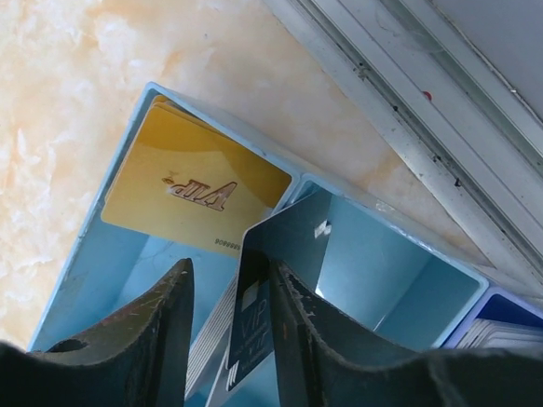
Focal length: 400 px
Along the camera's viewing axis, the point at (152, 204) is 171 millimetres out.
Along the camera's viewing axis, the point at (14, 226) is 272 millimetres out.
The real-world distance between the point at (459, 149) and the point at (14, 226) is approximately 292 millimetres.
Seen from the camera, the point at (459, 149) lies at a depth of 228 millimetres.
